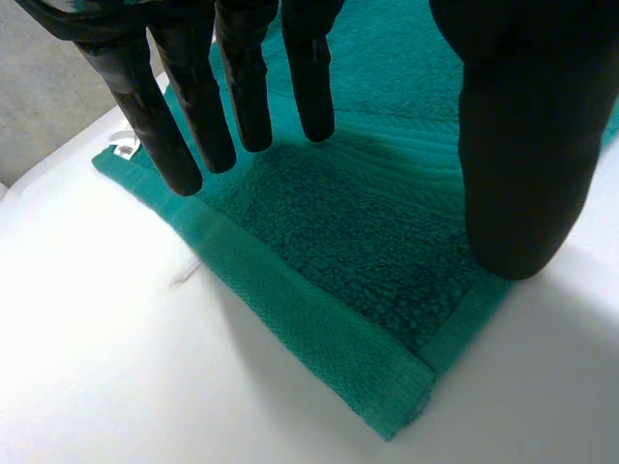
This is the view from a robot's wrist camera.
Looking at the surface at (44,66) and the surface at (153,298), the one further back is the surface at (44,66).
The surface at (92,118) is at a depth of 61.7 centimetres.
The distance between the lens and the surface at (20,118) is 58.2 centimetres.
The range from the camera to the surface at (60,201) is 36.4 centimetres.
